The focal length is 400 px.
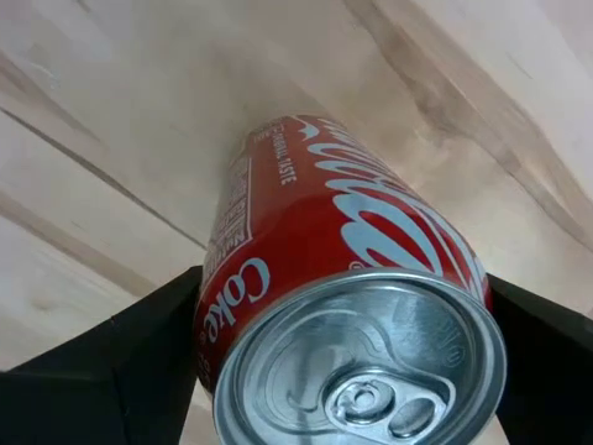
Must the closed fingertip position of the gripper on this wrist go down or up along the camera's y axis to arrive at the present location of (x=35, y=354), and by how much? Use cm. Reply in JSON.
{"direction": "down", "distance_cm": 5.2}

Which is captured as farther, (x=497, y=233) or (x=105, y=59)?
(x=497, y=233)

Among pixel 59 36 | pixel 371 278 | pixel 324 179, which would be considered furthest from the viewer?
pixel 59 36

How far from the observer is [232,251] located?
81 millimetres

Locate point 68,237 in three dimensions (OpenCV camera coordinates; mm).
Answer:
(-106, 7, 188)

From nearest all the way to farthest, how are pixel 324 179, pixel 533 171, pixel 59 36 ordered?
pixel 324 179 < pixel 59 36 < pixel 533 171

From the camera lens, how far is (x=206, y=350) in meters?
0.07

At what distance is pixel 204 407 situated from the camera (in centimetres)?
23.9

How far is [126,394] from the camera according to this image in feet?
0.20

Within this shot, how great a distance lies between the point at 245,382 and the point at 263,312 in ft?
0.05

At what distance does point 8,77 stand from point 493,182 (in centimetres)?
21.4

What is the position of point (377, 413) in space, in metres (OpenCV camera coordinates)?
(0.016, 0.038, 0.079)

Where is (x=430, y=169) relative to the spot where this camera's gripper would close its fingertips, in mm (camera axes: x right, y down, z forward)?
(50, -42, 76)

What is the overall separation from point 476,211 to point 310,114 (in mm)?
95

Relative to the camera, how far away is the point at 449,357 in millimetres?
76

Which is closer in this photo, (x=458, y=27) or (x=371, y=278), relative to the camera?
(x=371, y=278)

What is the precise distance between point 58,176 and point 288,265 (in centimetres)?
15.0

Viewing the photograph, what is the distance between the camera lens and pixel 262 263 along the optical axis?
73 millimetres

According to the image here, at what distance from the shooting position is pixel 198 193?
183 millimetres

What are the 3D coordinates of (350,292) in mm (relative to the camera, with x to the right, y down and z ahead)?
(9, 12, 69)

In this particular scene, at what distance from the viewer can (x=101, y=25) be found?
153 mm

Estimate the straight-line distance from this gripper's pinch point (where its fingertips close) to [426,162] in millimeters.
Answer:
99

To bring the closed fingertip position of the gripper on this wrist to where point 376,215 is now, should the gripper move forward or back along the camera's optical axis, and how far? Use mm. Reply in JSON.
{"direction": "back", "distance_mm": 32}

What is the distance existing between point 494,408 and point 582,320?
25 millimetres

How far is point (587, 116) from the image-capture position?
178mm

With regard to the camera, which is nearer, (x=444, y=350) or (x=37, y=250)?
(x=444, y=350)

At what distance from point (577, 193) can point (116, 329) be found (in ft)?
0.70
